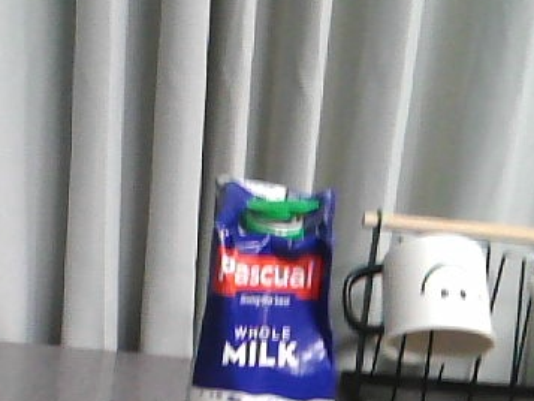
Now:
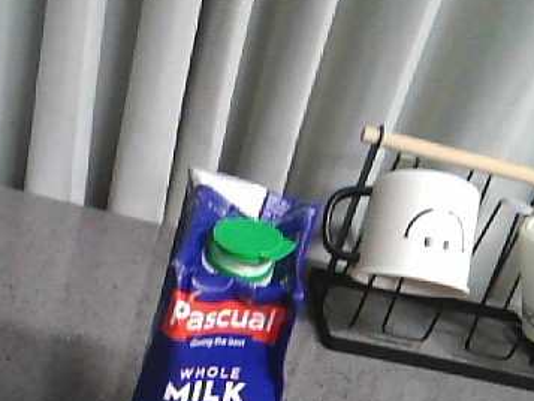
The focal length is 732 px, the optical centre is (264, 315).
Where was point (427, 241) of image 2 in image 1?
[443, 293]
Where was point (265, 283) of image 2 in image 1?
[299, 238]
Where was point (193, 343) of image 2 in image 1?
[243, 300]
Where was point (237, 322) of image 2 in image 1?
[279, 280]
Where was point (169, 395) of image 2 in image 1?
[227, 358]
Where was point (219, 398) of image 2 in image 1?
[274, 361]
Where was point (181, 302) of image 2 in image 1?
[227, 258]
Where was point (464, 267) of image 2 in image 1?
[485, 314]
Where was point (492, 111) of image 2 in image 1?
[477, 200]
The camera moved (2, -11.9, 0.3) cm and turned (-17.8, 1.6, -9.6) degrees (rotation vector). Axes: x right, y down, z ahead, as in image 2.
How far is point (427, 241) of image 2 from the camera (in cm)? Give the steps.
Same point in image 1: (443, 293)
Lens distortion: small
Without the rotation = (443, 293) rotated by (17.8, -1.6, 9.6) degrees = (451, 89)
Parallax in y = 89 - 241 = -152 px
Pixels from centre = 89 - 315 = -226 px
Depth = (focal length × move down - pixels from centre × move ahead) / parallax = (732 × (-11.9) - (-226) × 0.3) / (-152) = (-8710.8 - (-67.8)) / (-152) = -8643 / (-152) = 56.9 cm
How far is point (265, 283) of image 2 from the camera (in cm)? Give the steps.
Same point in image 1: (299, 238)
Lens distortion: small
Without the rotation = (299, 238) rotated by (17.8, -1.6, 9.6) degrees = (314, 0)
Parallax in y = 0 - 283 = -283 px
Pixels from centre = 0 - 315 = -315 px
Depth = (focal length × move down - pixels from centre × move ahead) / parallax = (732 × (-11.9) - (-315) × 0.3) / (-283) = (-8710.8 - (-94.5)) / (-283) = -8616.3 / (-283) = 30.4 cm
